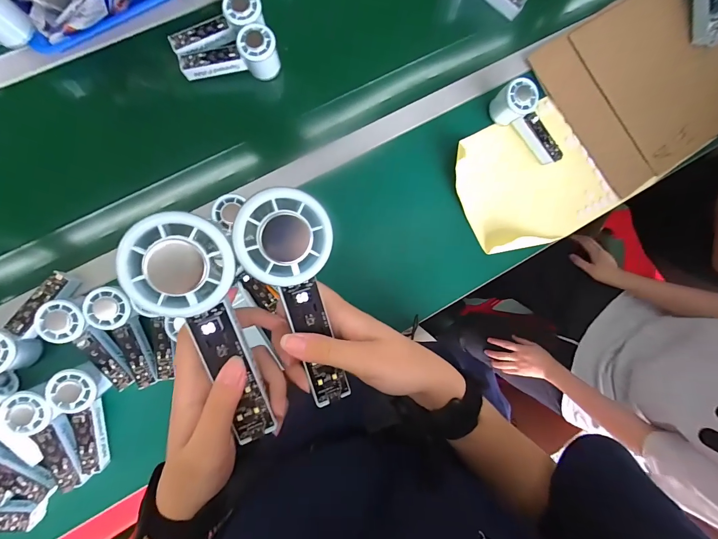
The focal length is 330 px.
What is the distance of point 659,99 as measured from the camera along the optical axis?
66.2 cm

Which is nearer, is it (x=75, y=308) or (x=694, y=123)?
(x=75, y=308)

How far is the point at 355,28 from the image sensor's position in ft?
2.188

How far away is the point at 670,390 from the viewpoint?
24.98 inches

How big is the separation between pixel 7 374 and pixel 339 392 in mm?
536

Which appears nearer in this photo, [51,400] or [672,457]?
[51,400]

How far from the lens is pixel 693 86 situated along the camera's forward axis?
63.0 centimetres

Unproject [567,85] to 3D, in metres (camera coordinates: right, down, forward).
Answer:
(0.417, -0.368, 0.663)

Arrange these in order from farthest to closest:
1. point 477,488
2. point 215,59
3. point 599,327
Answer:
point 599,327 → point 215,59 → point 477,488

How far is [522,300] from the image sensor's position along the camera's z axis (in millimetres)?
983

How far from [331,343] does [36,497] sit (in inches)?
21.29

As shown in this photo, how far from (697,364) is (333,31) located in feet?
3.053

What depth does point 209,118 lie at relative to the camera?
2.347 feet

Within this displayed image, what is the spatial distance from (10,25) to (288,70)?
1.350 ft

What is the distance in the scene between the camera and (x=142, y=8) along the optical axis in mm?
526

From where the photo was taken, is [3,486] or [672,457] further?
[672,457]

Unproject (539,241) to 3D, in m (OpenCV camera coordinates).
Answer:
(0.314, -0.049, 0.578)

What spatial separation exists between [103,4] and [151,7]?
8.3cm

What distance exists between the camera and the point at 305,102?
729 mm

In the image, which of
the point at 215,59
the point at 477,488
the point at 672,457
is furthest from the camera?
the point at 672,457

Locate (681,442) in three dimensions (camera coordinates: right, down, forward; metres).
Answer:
(0.573, 0.307, 0.589)

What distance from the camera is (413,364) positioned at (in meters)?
0.249

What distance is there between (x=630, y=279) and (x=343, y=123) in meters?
1.008
